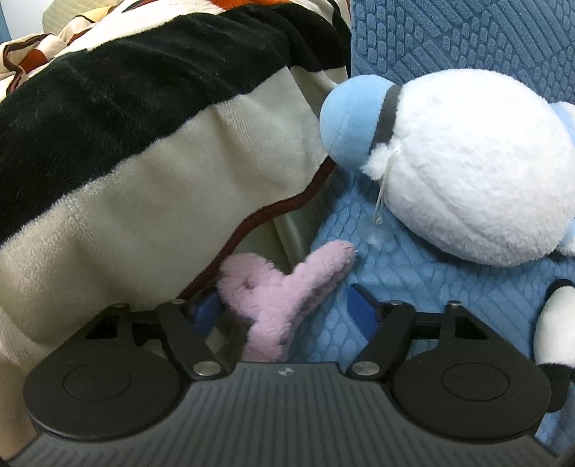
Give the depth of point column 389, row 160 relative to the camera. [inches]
5.1 inches
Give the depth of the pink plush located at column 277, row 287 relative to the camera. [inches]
5.5 inches
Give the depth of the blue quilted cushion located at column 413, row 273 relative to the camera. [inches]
6.5 inches
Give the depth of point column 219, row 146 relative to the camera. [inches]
4.8 inches
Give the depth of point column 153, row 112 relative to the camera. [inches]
3.6 inches
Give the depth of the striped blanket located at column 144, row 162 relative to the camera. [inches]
3.5 inches
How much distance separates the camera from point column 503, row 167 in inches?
3.3 inches
